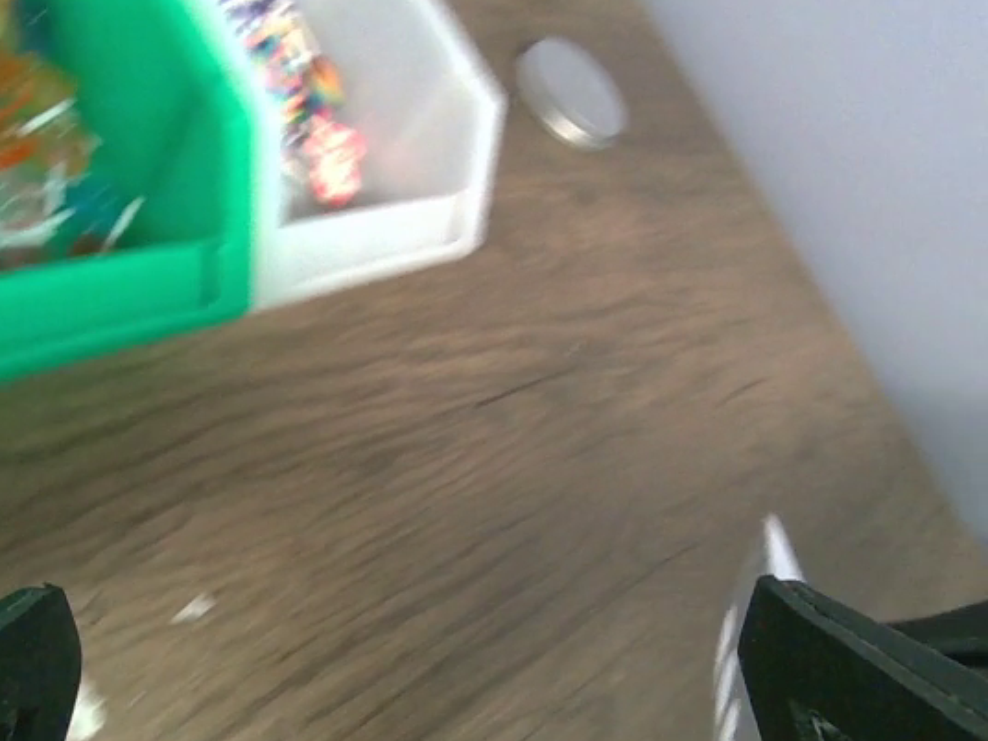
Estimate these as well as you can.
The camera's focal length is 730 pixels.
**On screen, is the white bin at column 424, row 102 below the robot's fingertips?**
No.

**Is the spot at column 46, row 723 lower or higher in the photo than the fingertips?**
The spot at column 46, row 723 is lower in the photo.

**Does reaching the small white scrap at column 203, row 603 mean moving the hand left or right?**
Looks like left.

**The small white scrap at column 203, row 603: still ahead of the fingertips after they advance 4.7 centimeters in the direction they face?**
Yes

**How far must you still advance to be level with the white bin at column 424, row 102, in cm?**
That'd be 26.0 centimeters.

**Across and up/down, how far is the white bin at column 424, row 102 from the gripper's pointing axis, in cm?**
It's 0.7 centimeters to the right and 4.4 centimeters up in the gripper's frame.

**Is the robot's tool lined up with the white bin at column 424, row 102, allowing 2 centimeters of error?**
No

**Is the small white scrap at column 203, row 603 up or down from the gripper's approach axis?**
You'd move down.

